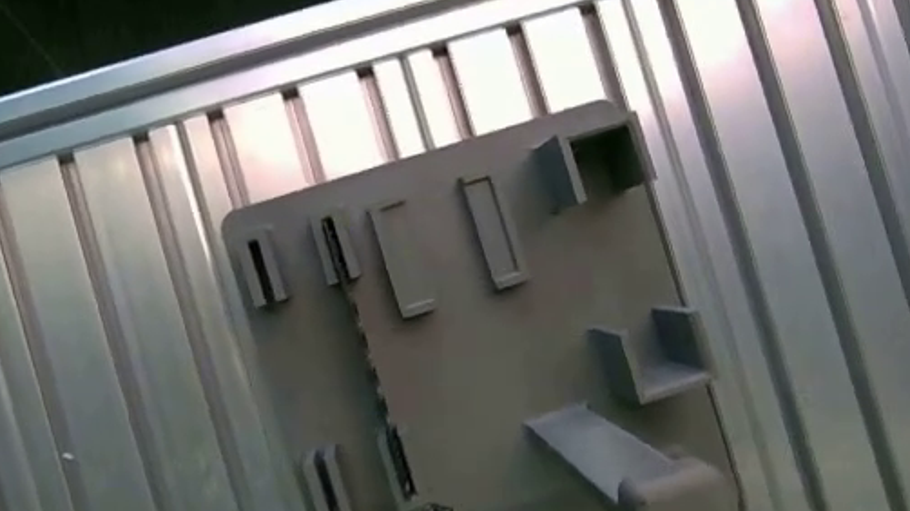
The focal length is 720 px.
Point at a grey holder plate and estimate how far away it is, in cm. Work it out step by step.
Location: (503, 249)
Edges: (284, 444), (697, 317)
Apparent span = √((697 - 284)² + (444 - 317)²) = 432 px
Physical span ≈ 20.0 cm
Depth = focal length × physical span / apparent span = 720 × 20.0 / 432 = 33.3 cm
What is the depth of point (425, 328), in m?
0.35
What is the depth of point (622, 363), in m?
0.32
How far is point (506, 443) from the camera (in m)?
0.35
